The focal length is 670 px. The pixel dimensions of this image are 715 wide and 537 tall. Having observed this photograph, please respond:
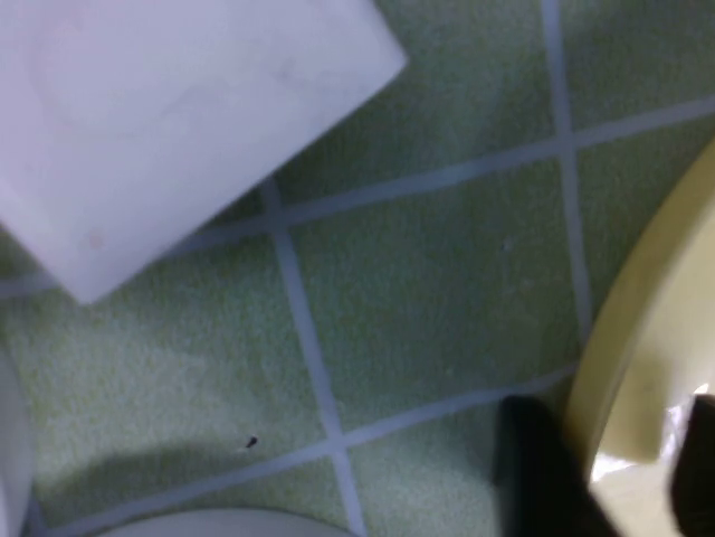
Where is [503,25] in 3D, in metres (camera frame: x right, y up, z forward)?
(0.024, 0.040, 0.108)

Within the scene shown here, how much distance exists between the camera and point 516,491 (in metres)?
0.081

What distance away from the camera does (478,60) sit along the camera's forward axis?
109 mm

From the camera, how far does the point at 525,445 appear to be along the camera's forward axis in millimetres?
92

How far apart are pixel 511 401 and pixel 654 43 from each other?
0.214 ft

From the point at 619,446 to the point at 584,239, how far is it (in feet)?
0.122

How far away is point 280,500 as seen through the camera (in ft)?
0.389

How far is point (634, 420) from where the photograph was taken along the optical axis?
0.120 m

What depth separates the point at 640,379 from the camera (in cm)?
11.8

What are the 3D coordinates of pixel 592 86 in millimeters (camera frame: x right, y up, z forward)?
(40, 32, 114)

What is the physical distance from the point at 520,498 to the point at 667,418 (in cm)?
5.6

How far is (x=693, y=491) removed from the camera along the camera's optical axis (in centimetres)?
11.0

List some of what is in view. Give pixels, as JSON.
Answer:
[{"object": "pale flat slab", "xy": [169, 124]}]

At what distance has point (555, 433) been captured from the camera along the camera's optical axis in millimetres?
96
